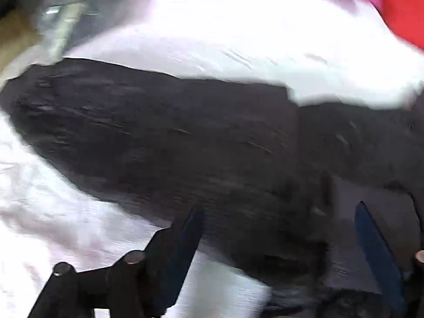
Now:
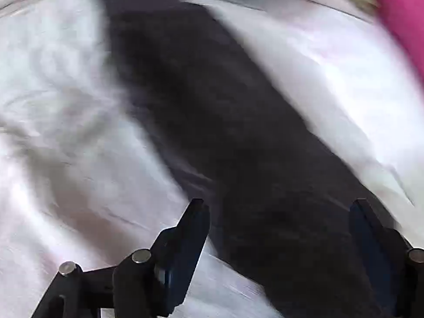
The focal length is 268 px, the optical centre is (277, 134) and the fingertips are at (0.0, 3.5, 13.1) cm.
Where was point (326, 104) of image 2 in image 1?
[195, 48]
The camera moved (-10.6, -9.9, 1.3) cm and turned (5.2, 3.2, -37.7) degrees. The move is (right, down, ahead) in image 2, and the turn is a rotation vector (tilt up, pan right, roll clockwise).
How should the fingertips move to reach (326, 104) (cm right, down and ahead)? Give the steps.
Match in image 1: (195, 48)
Lens distortion: small
With the camera's turn undone = (195, 48) rotated by (-5.2, -3.2, 37.7) degrees = (244, 36)
Shift in x = 244 - 326 = -82 px
Pixels from centre = 244 - 277 = -33 px
Depth = (focal length * move right - pixels from centre * move ahead) / shift = (268 * (-10.6) - (-33) * 1.3) / (-82) = (-2840.8 - (-42.9)) / (-82) = -2797.9 / (-82) = 34.1 cm
Right of the camera = (x - centre x) * depth / focal length = (326 - 277) * 34.1 / 268 = 6.2 cm
Down from the camera = (y - centre y) * depth / focal length = (104 - 134) * 34.1 / 268 = -3.8 cm
From the fingertips = (right, down, depth) - fingertips = (6.2, -3.8, 34.1) - (0.0, 3.5, 13.1) = (6.2, -7.3, 21.0) cm
Is that point where the fingertips would close? no
